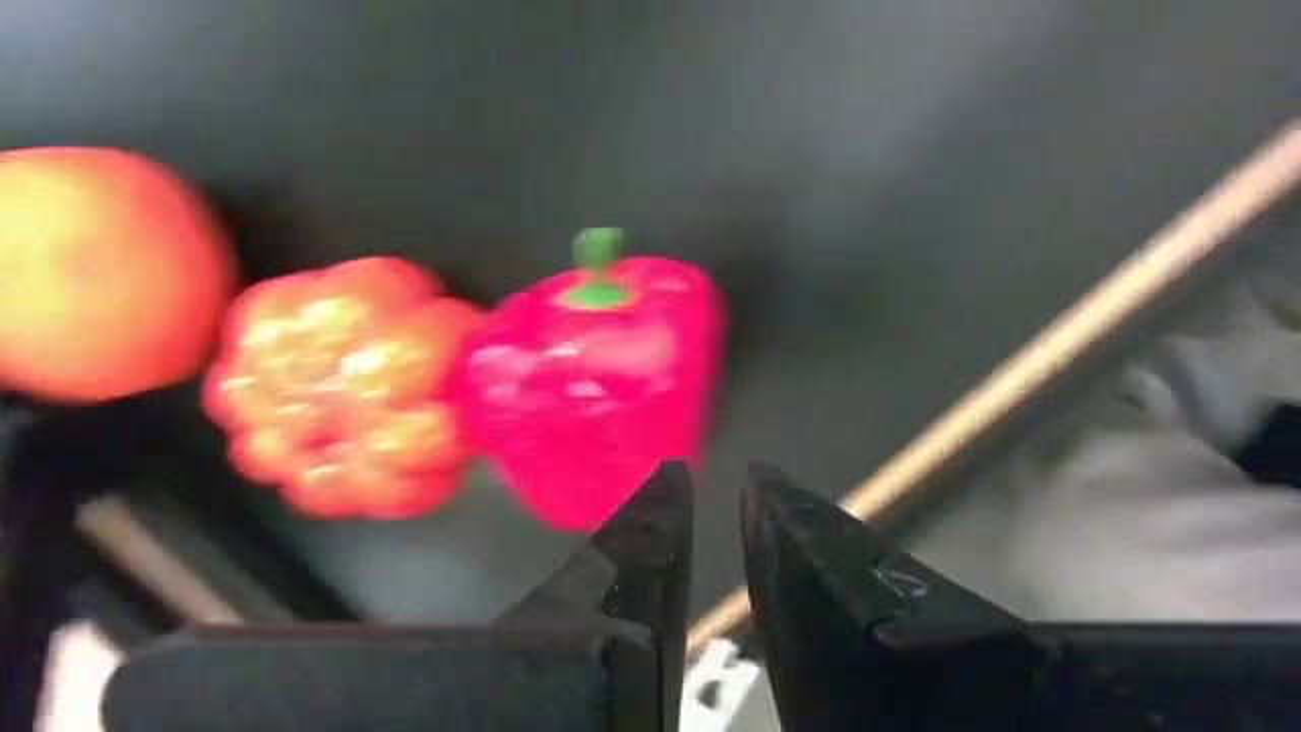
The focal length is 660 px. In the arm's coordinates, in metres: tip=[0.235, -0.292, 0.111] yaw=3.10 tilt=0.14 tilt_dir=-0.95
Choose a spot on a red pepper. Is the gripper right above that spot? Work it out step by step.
Red pepper: at (592, 381)
Where the gripper would land: (717, 381)
Gap right in the image ≈ -0.030 m
Gap up in the image ≈ 0.004 m
Image right, in the arm's axes = (cos(yaw), sin(yaw)) = (cos(3.10), sin(3.10)) = (-0.999, 0.042)
Image up, in the arm's axes = (-sin(yaw), cos(yaw)) = (-0.042, -0.999)
Move = gap right * image right + gap up * image up = -0.030 * (-0.999, 0.042) + 0.004 * (-0.042, -0.999) = (0.030, -0.005) m
Goal = tip + move = (0.235, -0.292) + (0.030, -0.005) = (0.265, -0.297) m
Distance to move = sqrt(0.030^2 + (-0.005)^2) = 0.030 m
Lined up (within 0.02 m)? 0.030 >= 0.02, so no
